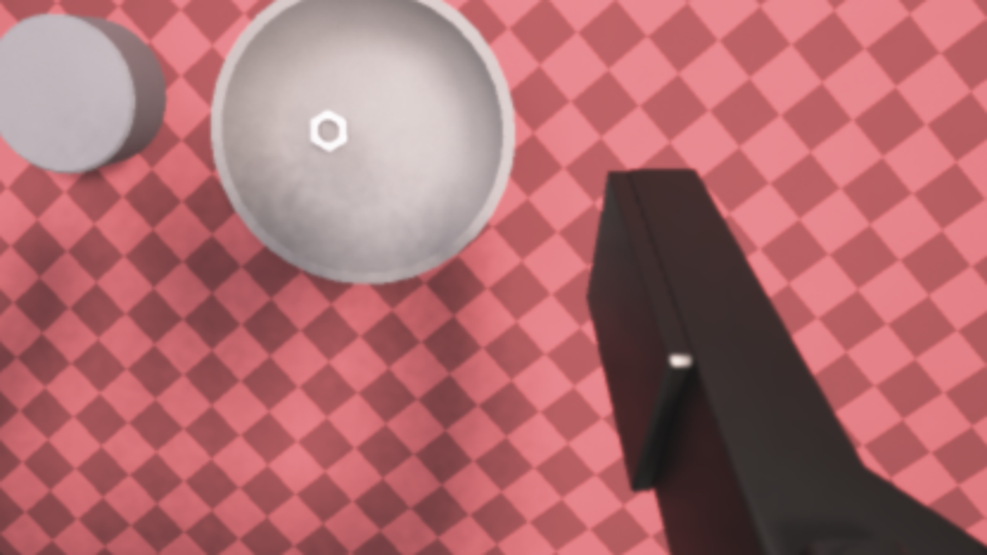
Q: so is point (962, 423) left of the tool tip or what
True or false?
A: False
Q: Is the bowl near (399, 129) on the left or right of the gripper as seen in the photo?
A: Right
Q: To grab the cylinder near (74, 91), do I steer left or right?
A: Left
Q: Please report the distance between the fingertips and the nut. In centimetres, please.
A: 11.2 cm
